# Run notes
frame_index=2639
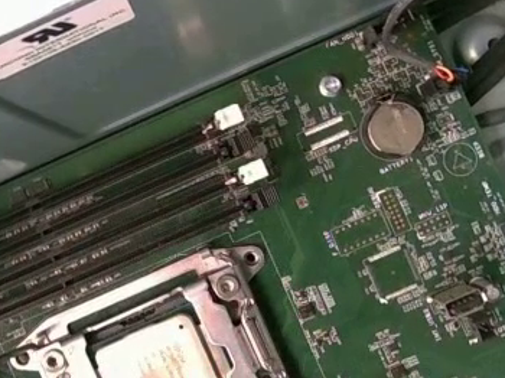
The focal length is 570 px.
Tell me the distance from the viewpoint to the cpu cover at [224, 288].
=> Around 21 centimeters.
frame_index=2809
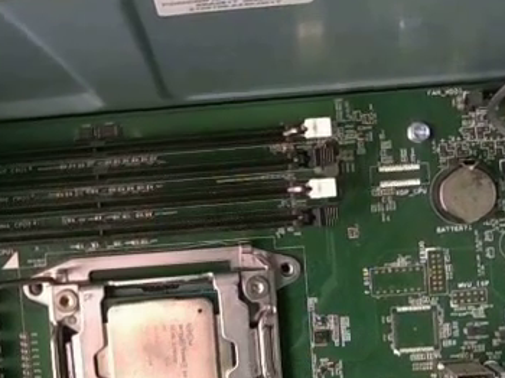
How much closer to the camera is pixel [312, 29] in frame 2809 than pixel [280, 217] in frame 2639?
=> 8 centimeters.
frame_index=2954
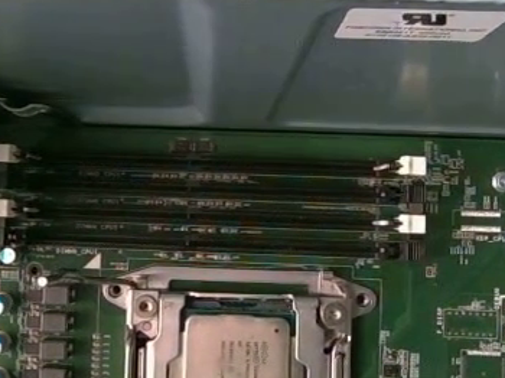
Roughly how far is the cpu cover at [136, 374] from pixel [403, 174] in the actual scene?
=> Around 12 centimeters.
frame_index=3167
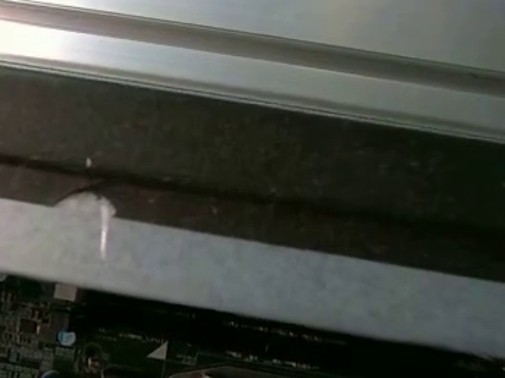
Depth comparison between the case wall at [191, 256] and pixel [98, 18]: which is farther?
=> Pixel [98, 18].
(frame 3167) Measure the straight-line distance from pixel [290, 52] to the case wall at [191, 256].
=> Around 19 centimeters.
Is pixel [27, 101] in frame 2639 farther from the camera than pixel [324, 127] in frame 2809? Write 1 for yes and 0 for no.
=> 0
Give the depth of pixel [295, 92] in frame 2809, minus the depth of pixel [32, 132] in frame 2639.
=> 5 centimeters.
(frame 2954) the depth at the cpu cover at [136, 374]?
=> Around 21 centimeters.
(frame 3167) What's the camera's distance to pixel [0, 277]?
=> Around 19 centimeters.
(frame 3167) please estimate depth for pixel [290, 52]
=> Around 23 centimeters.
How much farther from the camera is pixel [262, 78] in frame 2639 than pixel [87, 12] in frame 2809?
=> 11 centimeters.
